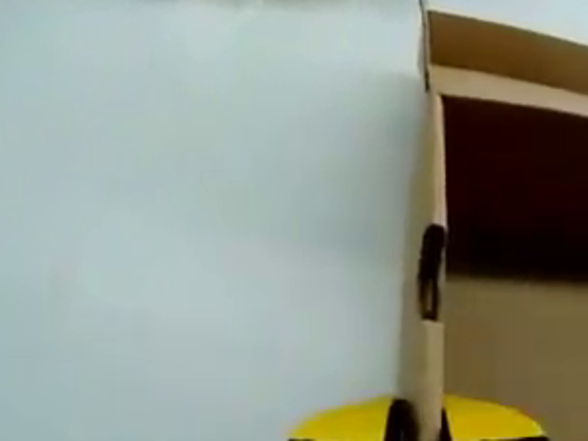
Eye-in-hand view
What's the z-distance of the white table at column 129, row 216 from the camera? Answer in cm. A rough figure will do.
24 centimetres
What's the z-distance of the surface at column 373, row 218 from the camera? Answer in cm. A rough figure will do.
22 centimetres
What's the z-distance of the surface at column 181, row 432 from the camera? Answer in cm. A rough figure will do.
17 centimetres
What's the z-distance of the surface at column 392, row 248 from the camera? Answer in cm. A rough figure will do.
21 centimetres
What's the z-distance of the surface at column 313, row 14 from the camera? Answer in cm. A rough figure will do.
38 centimetres
